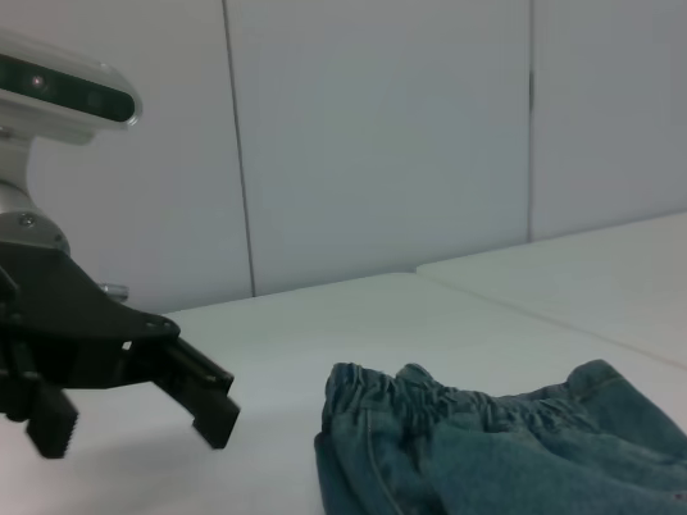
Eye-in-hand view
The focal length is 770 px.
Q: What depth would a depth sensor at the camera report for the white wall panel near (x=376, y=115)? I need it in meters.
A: 0.878 m
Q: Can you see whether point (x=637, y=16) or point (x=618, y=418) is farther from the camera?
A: Point (x=637, y=16)
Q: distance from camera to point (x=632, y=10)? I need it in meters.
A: 1.008 m
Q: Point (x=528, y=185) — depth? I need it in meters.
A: 0.998 m
